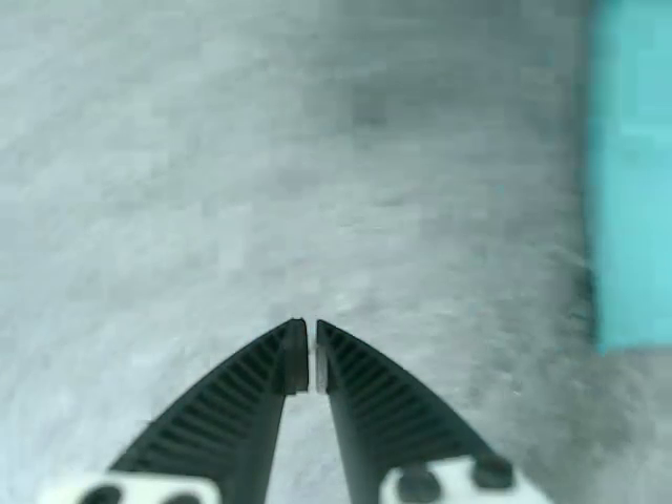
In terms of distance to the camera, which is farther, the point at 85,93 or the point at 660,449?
the point at 660,449

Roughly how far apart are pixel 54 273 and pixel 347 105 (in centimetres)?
13.3

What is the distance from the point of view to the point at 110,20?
154mm

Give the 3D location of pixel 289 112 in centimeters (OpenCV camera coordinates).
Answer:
(-1.3, -4.7, 16.8)

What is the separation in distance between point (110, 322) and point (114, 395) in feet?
0.142

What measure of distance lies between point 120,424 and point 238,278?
4.13 inches

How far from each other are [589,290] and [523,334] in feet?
0.110

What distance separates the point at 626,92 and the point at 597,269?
2.85 inches

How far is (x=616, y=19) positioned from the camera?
0.158 metres

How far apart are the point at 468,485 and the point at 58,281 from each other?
178mm

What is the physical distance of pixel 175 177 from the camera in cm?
17.6

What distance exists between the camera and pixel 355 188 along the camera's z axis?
0.593 feet

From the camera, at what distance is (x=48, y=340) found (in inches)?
8.16

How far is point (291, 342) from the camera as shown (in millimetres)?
122

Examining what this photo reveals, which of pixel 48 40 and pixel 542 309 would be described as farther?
pixel 542 309

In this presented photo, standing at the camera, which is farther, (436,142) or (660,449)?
(660,449)

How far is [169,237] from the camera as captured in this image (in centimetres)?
18.6

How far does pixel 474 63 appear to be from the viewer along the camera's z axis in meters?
0.168

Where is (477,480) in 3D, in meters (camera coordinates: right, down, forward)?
(0.024, 0.037, 0.076)

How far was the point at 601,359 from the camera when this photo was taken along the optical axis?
0.225m

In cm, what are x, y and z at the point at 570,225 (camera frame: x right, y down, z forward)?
(9.8, -0.9, 19.3)
